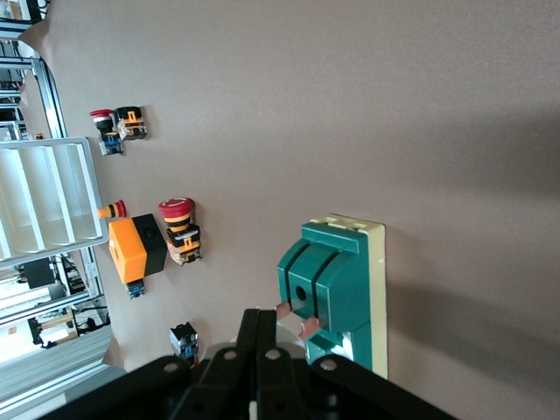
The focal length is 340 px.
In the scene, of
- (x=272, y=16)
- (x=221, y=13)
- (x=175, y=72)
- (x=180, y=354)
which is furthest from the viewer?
(x=180, y=354)

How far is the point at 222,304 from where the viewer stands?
0.396 metres

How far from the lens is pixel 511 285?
0.144m

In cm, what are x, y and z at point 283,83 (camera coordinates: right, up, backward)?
(0.1, 8.6, -22.8)

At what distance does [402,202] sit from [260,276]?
0.560 feet

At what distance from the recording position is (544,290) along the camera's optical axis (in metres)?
0.134

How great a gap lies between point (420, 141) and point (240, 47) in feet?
0.543

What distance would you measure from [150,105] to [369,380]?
0.438 m

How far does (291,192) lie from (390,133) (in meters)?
0.092

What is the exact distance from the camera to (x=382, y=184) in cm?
18.4

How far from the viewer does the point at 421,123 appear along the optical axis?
0.522 ft

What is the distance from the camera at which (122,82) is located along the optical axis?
1.697 feet

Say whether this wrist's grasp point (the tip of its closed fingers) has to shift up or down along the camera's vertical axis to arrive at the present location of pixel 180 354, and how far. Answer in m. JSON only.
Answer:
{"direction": "down", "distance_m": 0.151}

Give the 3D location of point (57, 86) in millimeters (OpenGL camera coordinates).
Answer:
(-711, 395, -1058)

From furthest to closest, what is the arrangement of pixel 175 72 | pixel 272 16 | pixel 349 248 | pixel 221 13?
pixel 175 72 > pixel 221 13 > pixel 272 16 > pixel 349 248

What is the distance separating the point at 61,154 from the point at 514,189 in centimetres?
96.4

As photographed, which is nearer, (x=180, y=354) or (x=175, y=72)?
(x=175, y=72)

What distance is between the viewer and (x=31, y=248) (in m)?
0.824

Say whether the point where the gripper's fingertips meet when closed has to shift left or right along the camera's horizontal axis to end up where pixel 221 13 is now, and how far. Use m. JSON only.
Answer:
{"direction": "left", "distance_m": 0.038}

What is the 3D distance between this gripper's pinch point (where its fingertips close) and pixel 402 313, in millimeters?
85

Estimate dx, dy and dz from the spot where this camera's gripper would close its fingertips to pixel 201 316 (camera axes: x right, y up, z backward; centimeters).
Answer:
(-10.0, -8.4, -30.0)

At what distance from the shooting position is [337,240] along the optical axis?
7.30 inches

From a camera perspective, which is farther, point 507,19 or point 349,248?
point 349,248

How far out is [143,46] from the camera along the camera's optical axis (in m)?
0.413

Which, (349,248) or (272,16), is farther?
(272,16)

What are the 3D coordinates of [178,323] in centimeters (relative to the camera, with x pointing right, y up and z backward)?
(-17.6, -18.9, -56.8)

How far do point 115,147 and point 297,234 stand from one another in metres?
0.474
